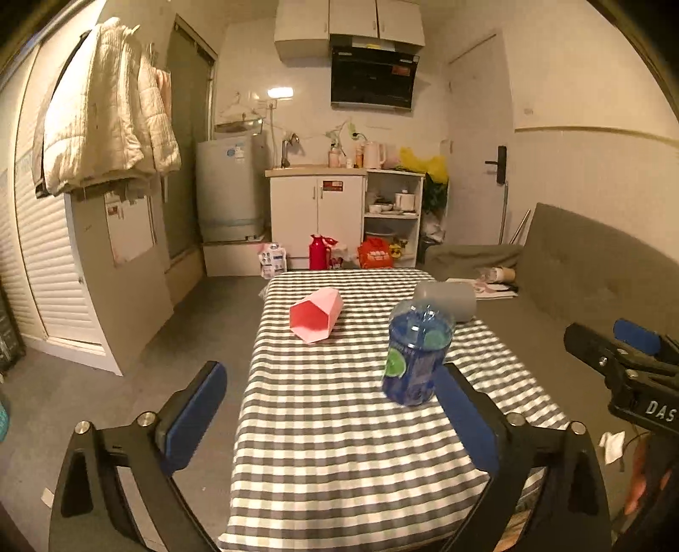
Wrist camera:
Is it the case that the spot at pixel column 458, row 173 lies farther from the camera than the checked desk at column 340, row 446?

yes

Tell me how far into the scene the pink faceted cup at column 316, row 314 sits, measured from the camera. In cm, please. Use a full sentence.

The distance from the camera to the pink faceted cup at column 316, row 314 is 38.9 cm.

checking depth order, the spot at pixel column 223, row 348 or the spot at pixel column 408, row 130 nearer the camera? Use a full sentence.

For the spot at pixel column 223, row 348 versus the spot at pixel column 408, row 130, closer to the camera is the spot at pixel column 223, row 348.

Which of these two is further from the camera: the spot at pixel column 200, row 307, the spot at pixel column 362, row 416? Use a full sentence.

For the spot at pixel column 200, row 307 versus the spot at pixel column 362, row 416, the deeper object is the spot at pixel column 200, row 307.

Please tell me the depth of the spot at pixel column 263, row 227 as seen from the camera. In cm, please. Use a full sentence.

The estimated depth of the spot at pixel column 263, row 227 from the camera is 200.9 cm.

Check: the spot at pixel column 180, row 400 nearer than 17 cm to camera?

yes

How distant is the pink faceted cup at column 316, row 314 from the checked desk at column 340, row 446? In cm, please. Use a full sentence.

The real-world distance between the checked desk at column 340, row 446 and the pink faceted cup at column 316, row 314 is approximately 20.5 cm.

